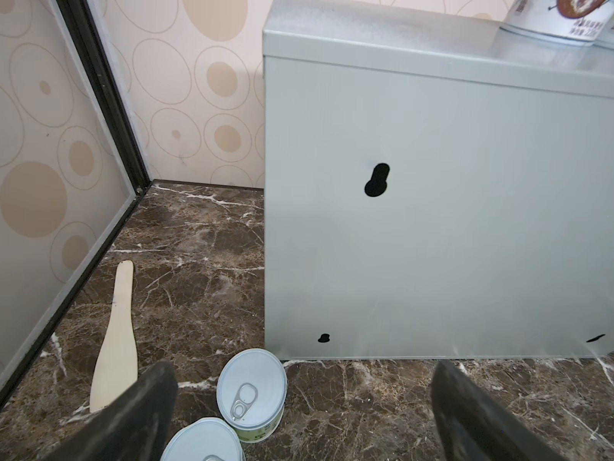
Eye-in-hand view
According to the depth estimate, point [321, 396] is 13.2 inches from the camera.
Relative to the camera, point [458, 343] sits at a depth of 13.8 inches.
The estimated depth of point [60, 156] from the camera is 16.3 inches.
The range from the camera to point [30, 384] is 12.0 inches.
